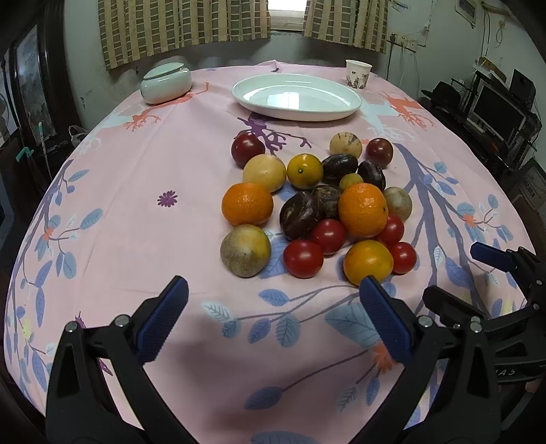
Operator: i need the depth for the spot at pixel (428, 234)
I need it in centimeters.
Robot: Approximately 19 cm.
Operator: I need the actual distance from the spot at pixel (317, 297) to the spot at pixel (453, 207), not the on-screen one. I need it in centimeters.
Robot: Somewhere around 24 cm.
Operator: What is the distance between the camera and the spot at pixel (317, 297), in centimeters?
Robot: I'd estimate 15 cm.
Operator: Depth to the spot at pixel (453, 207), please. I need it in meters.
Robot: Roughly 0.22 m from the viewpoint.
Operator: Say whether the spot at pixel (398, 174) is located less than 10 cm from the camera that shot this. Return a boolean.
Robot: false
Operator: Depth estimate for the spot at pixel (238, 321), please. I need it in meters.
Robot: It's 0.14 m away.
